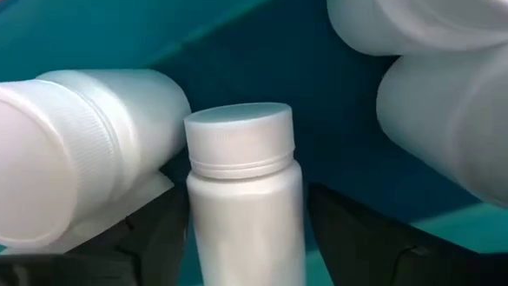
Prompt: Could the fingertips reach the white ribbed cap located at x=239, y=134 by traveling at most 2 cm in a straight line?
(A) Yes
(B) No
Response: B

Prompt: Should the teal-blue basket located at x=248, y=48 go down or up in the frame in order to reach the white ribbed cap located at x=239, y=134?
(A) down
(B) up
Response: A

